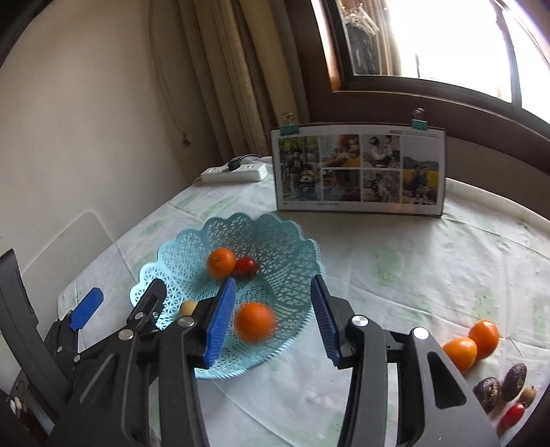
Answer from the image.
[INFO] camera-to-point at (350, 119) distance: 644 millimetres
[INFO] the point at (273, 312) depth estimate: 213 millimetres
[INFO] estimated depth of the point at (375, 192): 301 millimetres
[INFO] the point at (251, 195) range from camera: 441 millimetres
